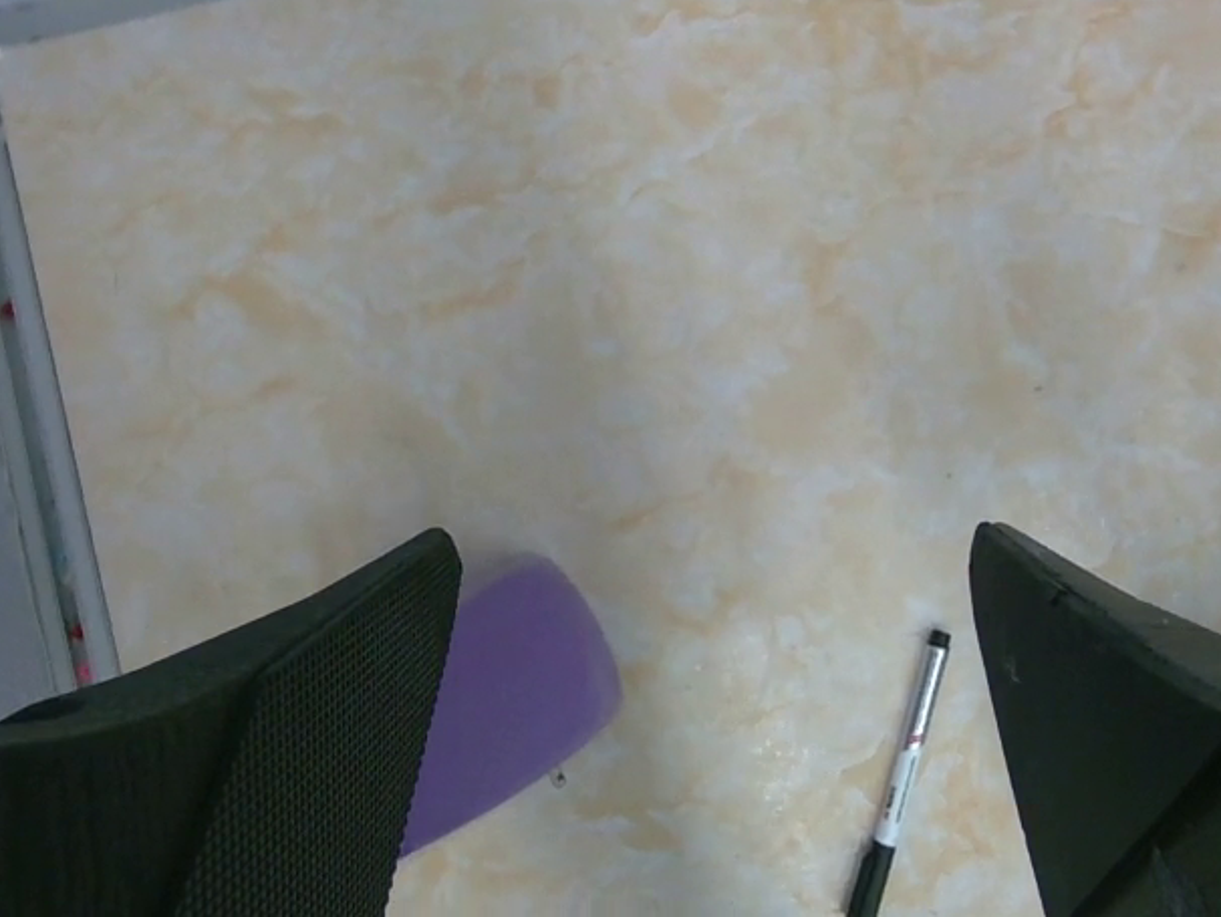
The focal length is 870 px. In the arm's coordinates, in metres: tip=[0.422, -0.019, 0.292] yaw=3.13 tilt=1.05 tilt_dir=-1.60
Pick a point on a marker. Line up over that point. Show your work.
Marker: pixel (875, 861)
Going straight down, the gripper lands at: (696, 575)
Error right in the image ≈ 0.084 m
Error up in the image ≈ -0.129 m
Image right, in the arm's axes = (cos(yaw), sin(yaw)) = (cos(3.13), sin(3.13)) = (-1.000, 0.012)
Image up, in the arm's axes = (-sin(yaw), cos(yaw)) = (-0.012, -1.000)
Move = error right · image right + error up · image up = 0.084 · (-1.000, 0.012) + (-0.129) · (-0.012, -1.000) = (-0.082, 0.130) m
New position = tip + move = (0.422, -0.019) + (-0.082, 0.130) = (0.340, 0.111) m
Length of the move = √((-0.082)² + 0.130²) = 0.154 m
Lined up to begin with (within 0.02 m)? 0.154 ≥ 0.02, so no
